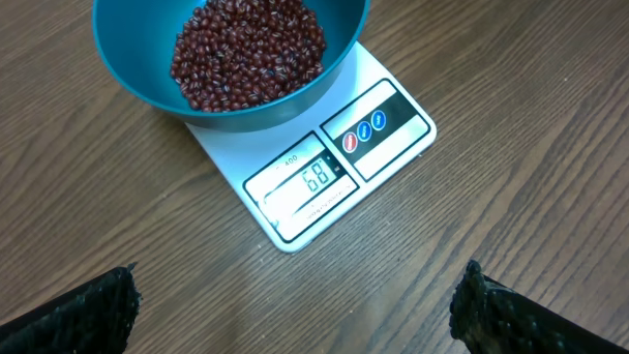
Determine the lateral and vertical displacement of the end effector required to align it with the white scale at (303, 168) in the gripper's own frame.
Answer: Right 0.2 cm; down 3.7 cm
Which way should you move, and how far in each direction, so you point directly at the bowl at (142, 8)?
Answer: Left 11.2 cm; up 7.0 cm
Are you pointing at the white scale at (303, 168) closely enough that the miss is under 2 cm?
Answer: No
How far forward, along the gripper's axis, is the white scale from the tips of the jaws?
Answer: Approximately 15.4 cm
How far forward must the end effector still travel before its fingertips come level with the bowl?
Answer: Approximately 19.0 cm
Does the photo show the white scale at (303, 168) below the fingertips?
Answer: No
